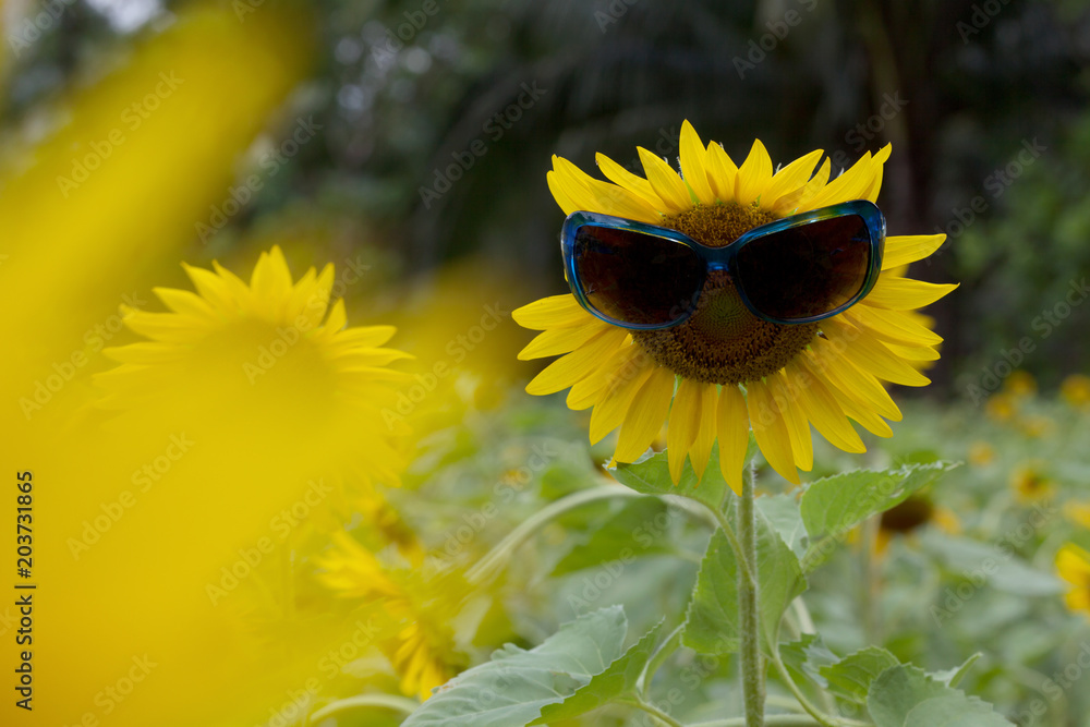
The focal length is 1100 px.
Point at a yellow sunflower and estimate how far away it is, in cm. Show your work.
Location: (736, 340)
Opposite edges: (517, 311), (935, 343)
Size in pixels = sqrt((935 - 517)^2 + (343 - 311)^2) = 419 px
Real size ≈ 19.2 cm
Distance = focal length * real size / size in pixels = 1100 * 19.2 / 419 = 50.4 cm
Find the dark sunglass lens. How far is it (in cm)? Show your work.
Location: (806, 267)
Opposite edges: (742, 289), (870, 245)
Size in pixels = sqrt((870 - 742)^2 + (289 - 245)^2) = 135 px
Real size ≈ 5.8 cm
Distance = focal length * real size / size in pixels = 1100 * 5.8 / 135 = 47.3 cm
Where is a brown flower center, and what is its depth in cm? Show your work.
Location: (724, 313)
Opposite edges: (715, 204), (730, 383)
Size in pixels = sqrt((730 - 715)^2 + (383 - 204)^2) = 180 px
Real size ≈ 8.2 cm
Distance = focal length * real size / size in pixels = 1100 * 8.2 / 180 = 50.1 cm
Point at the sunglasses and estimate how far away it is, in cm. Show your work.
Location: (752, 263)
Opposite edges: (565, 271), (881, 258)
Size in pixels = sqrt((881 - 565)^2 + (271 - 258)^2) = 316 px
Real size ≈ 13.8 cm
Distance = focal length * real size / size in pixels = 1100 * 13.8 / 316 = 48.0 cm
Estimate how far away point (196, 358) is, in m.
0.575
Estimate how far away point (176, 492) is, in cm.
53.9
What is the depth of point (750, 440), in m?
0.502
